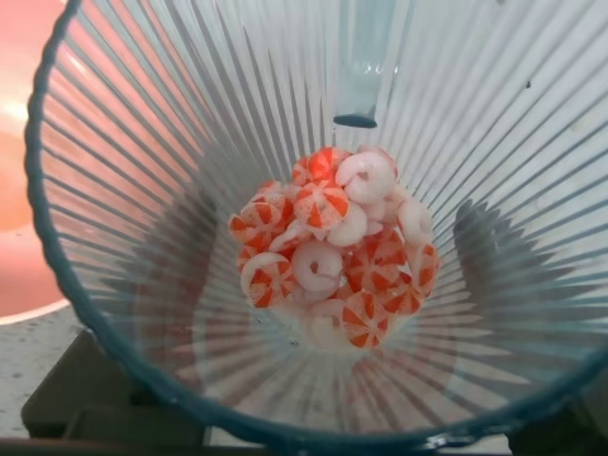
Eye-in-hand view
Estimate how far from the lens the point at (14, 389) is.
I'd estimate 202 millimeters.

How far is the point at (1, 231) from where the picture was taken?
Maybe 198 millimeters.

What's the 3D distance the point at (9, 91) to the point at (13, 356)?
135 millimeters

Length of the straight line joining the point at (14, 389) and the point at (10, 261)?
It's about 67 millimeters.

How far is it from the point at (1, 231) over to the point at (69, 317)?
~56 millimeters

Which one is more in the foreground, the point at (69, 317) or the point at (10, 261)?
The closer one is the point at (10, 261).

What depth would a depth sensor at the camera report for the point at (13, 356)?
205 millimeters from the camera.

